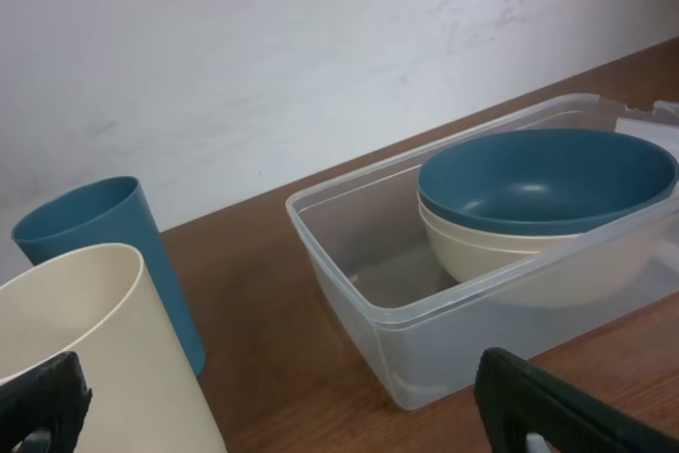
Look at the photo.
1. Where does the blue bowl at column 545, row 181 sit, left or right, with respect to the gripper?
I'd say right.
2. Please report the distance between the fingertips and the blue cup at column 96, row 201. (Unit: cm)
It measures 26.9 centimetres.
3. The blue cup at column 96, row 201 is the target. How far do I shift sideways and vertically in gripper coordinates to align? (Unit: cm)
Move 14.7 centimetres left and 4.8 centimetres down.
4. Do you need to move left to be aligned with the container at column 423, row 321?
no
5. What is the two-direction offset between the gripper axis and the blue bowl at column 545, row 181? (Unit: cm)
Move 23.9 centimetres right and 5.4 centimetres down.
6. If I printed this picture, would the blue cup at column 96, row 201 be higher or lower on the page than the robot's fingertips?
In the picture, the blue cup at column 96, row 201 appears higher than the robot's fingertips.
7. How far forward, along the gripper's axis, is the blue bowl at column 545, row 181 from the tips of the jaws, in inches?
11.2 inches or so.
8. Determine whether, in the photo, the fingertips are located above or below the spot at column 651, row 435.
The fingertips appear above the spot at column 651, row 435 in the photo.
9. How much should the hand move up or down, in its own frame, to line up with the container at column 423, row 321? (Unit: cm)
Move the gripper 7.0 centimetres down.
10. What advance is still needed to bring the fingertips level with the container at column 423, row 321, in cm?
I'd say 10.5 centimetres.
